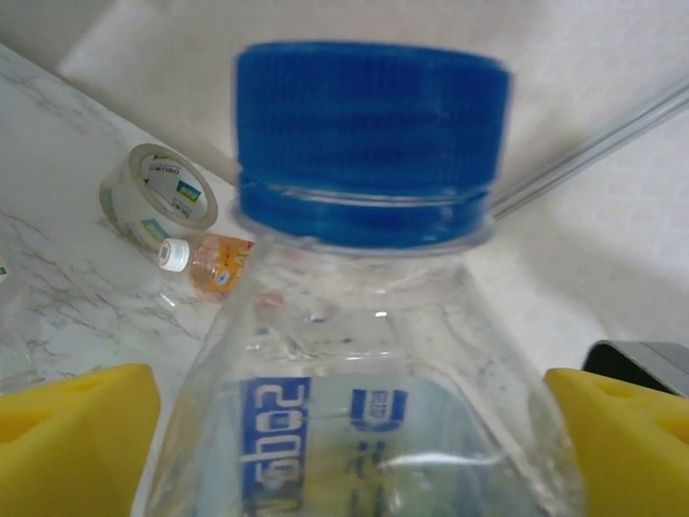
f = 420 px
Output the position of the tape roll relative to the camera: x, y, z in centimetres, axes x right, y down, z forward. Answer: [-17.5, -4.2, 37.7]
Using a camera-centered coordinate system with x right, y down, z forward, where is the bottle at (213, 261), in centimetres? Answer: [-12.2, 0.4, 39.8]
